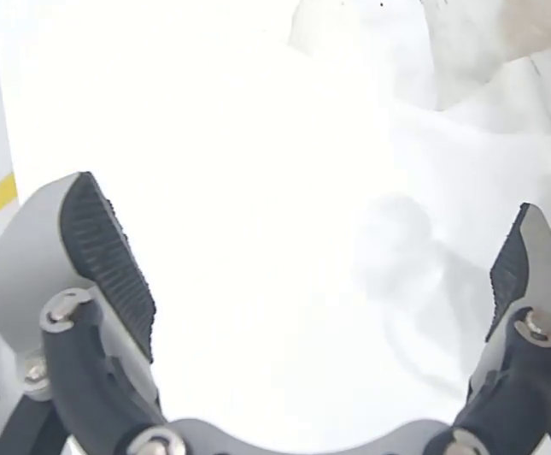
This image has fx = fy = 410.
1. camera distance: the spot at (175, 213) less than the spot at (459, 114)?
No
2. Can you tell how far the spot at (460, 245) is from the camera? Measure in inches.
Approximately 8.0 inches
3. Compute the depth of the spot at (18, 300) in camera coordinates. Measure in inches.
Approximately 3.4 inches
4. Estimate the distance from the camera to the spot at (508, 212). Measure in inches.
Approximately 7.5 inches
